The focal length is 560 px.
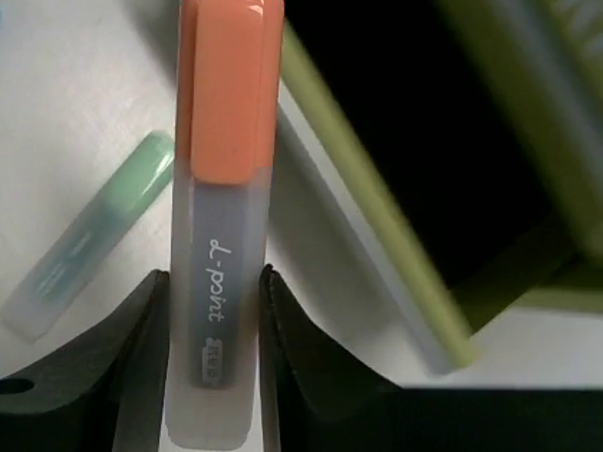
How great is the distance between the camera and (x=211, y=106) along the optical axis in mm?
122

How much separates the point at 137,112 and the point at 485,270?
21.1cm

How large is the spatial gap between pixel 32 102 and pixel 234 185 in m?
0.193

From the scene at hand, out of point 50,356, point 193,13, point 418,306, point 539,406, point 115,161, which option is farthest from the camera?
point 115,161

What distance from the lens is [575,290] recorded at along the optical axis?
0.910 ft

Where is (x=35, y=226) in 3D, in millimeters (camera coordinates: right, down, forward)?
(-132, 0, 266)

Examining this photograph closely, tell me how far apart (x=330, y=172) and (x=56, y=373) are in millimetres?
179

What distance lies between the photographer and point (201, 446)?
14.5 cm

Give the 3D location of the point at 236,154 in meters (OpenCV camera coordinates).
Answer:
(-0.015, -0.016, 0.125)

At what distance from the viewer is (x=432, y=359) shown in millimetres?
263

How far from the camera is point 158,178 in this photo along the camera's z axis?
0.899 feet

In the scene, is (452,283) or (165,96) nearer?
(165,96)

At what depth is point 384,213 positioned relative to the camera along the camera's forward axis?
24.7 cm

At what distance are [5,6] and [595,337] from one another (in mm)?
408

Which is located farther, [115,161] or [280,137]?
[280,137]

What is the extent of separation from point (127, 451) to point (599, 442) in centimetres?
6.5

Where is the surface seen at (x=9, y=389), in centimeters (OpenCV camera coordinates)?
(-3.8, 2.1, 7.0)

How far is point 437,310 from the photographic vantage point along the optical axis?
25.5 cm

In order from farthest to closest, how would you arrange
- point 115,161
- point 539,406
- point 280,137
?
point 280,137 > point 115,161 > point 539,406

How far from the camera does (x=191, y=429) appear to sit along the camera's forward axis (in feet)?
0.468

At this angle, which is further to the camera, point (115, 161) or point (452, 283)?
point (452, 283)

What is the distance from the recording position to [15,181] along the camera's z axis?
0.263m
